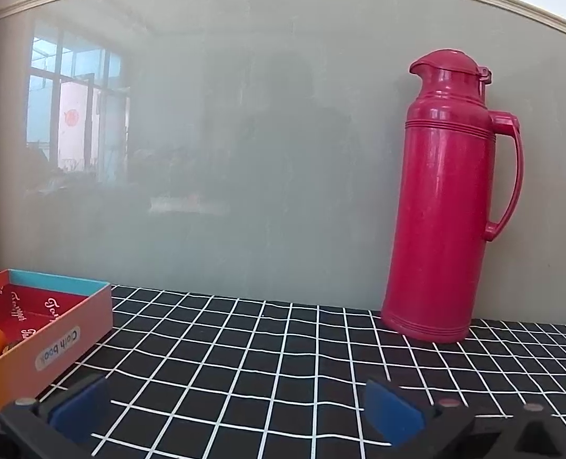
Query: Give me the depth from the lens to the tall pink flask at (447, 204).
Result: Roughly 18.2 inches.
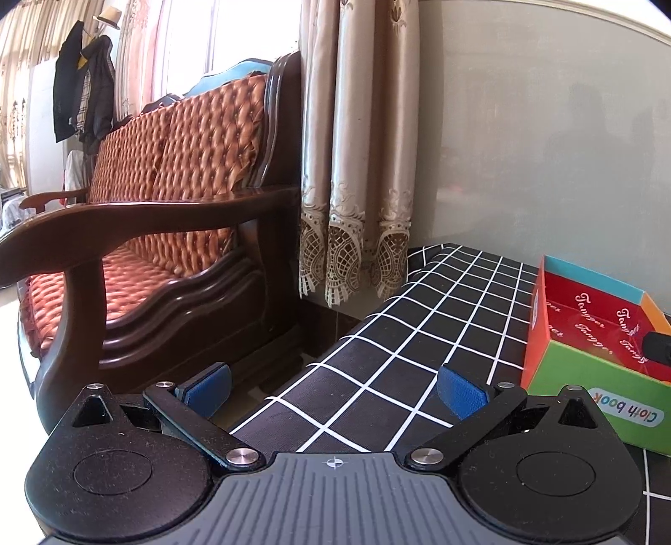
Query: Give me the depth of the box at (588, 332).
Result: Roughly 10.7 inches.
